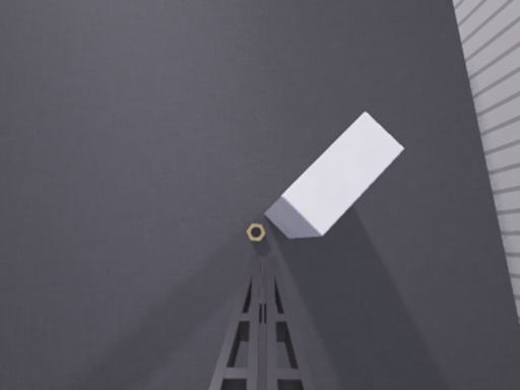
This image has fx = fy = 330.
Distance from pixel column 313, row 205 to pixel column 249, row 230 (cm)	12.8
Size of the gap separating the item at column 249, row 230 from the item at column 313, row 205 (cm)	1.0
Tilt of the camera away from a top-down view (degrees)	9
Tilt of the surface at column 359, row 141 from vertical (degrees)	90
